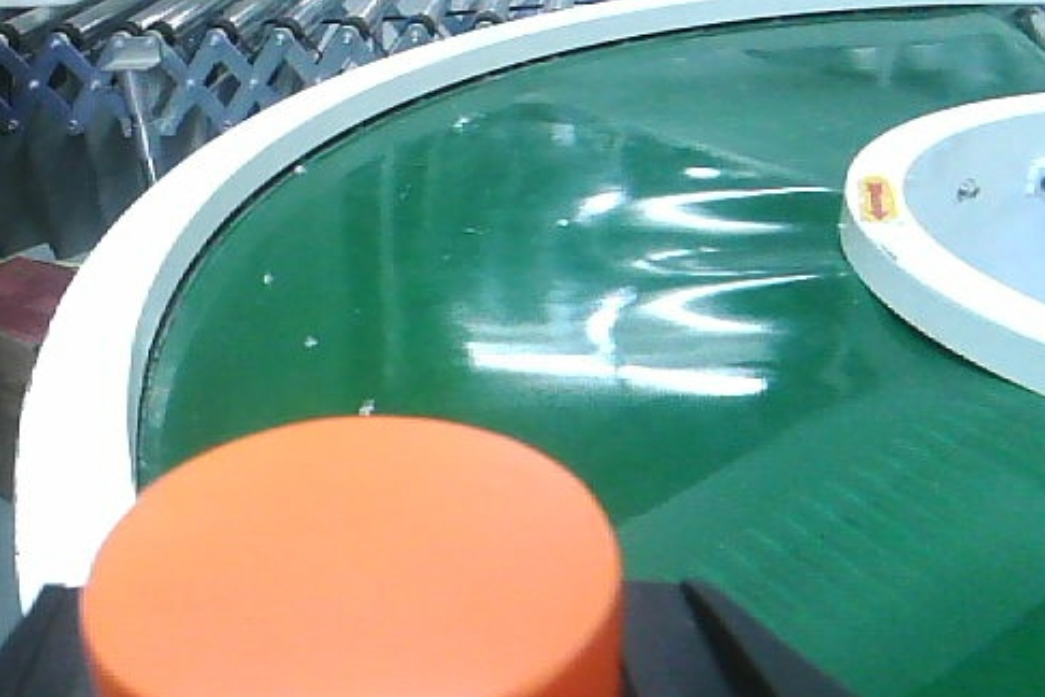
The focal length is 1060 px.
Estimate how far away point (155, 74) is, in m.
1.724
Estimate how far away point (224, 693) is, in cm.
7.9
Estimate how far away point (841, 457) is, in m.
0.575
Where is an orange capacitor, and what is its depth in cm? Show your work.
Location: (353, 646)
Edge pixels: (91, 671), (620, 671)
Span in the image = 620 - 91 = 529 px
Real span: about 4.3 cm
Depth = focal length * real span / span in the image = 1060 * 4.3 / 529 = 8.6 cm
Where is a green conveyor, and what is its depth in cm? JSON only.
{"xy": [613, 328], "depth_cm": 71.8}
